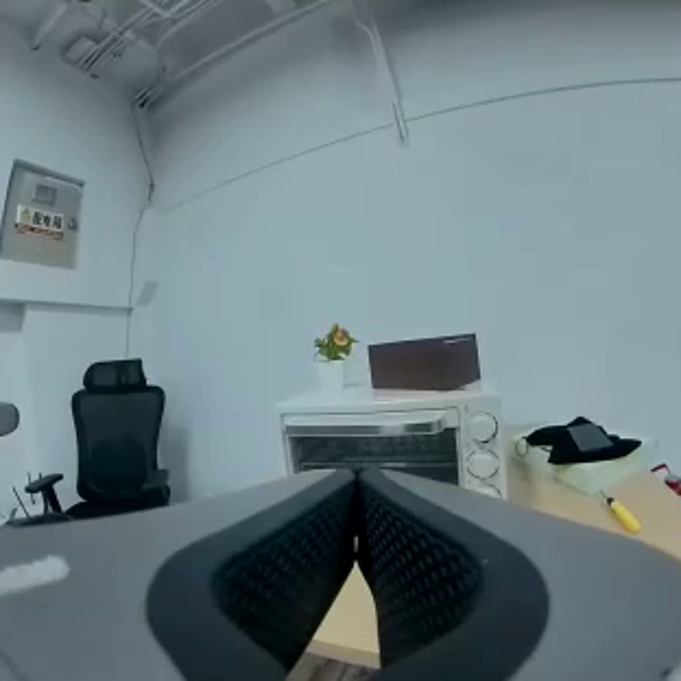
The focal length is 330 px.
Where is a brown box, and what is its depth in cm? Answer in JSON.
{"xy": [441, 363], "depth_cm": 58.7}
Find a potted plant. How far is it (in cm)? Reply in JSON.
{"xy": [330, 352], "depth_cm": 76.8}
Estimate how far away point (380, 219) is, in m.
1.433
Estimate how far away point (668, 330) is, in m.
1.020
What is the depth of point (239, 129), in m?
1.744
